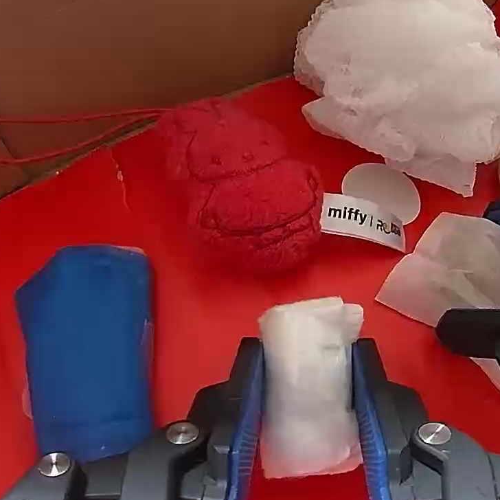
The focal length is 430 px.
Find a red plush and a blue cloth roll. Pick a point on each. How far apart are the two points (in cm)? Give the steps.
Red plush: pixel (251, 191), depth ≈ 12.7 cm
Blue cloth roll: pixel (89, 349), depth ≈ 11.3 cm
Offset across the image ≈ 6.8 cm
Depth offset = 12.7 − 11.3 = 1.4 cm
Straight-line distance = √(offset across the image² + depth offset²) = √(6.8² + 1.4²) = 6.9 cm
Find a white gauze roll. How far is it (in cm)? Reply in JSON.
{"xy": [309, 384], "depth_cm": 10.6}
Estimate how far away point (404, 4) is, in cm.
12.3
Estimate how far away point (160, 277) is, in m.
0.139
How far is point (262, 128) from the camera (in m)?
0.140
